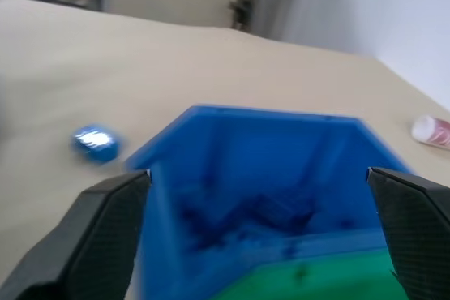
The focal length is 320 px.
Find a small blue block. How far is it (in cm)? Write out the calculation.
Location: (96, 141)
Edge pixels: (74, 132), (118, 154)
Apparent size = √((118 - 74)² + (154 - 132)²) = 49 px
Real size ≈ 3.9 cm
Depth = focal length × real size / apparent size = 320 × 3.9 / 49 = 25.5 cm
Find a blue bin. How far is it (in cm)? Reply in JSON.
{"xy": [255, 187], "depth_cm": 26.1}
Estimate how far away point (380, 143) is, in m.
0.252
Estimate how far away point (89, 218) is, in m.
0.065
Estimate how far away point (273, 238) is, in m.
0.226
